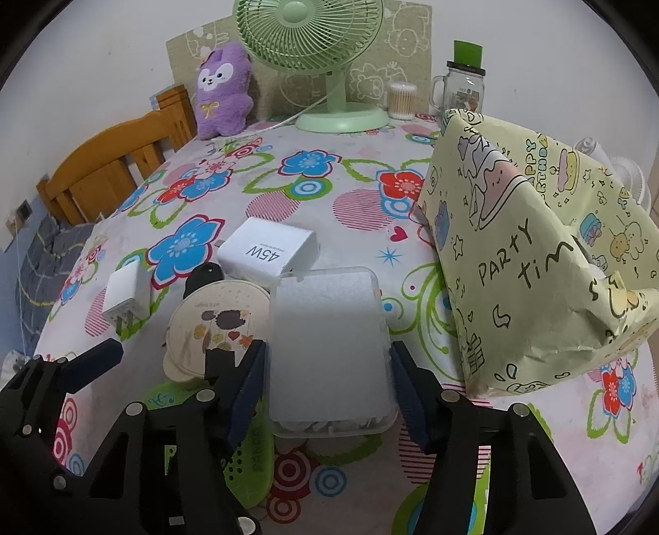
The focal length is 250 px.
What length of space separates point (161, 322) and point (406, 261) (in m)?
0.19

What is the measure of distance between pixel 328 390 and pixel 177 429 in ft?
0.20

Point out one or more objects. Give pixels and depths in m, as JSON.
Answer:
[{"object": "frosted translucent plastic box", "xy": [329, 350], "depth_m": 0.109}, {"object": "crinkled pale-yellow paper-wrapped parcel", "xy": [531, 263], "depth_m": 0.062}]

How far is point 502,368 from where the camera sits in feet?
0.25

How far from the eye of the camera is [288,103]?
0.46 m

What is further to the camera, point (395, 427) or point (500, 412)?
point (395, 427)

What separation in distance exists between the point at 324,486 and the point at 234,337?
0.303ft

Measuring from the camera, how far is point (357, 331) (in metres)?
0.11

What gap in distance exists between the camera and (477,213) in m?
0.10

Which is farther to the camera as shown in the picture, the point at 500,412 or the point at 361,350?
the point at 361,350

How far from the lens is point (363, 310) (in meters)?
0.12

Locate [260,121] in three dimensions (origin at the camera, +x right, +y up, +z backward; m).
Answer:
(-0.146, 0.348, -0.457)

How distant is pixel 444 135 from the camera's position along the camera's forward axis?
12.9cm

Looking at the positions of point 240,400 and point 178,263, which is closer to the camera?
point 240,400

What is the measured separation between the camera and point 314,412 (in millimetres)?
92

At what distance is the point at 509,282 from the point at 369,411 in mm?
73

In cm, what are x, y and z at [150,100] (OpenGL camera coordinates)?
(-46.0, 47.3, -40.8)

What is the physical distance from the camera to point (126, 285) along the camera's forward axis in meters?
0.15
